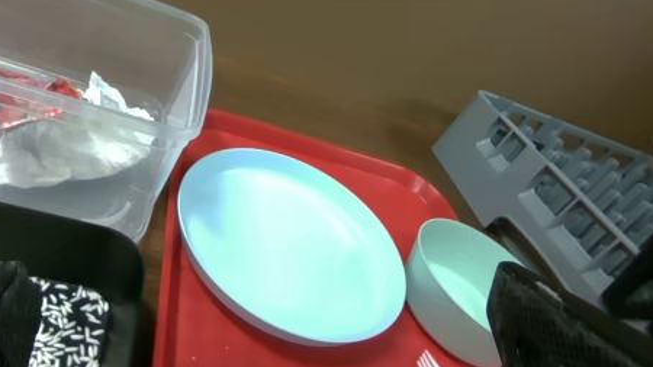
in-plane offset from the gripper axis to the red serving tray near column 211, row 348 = left: 3.0 centimeters; down: 16.3 centimeters
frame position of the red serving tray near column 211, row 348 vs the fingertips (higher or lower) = lower
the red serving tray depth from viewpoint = 26.8 centimeters
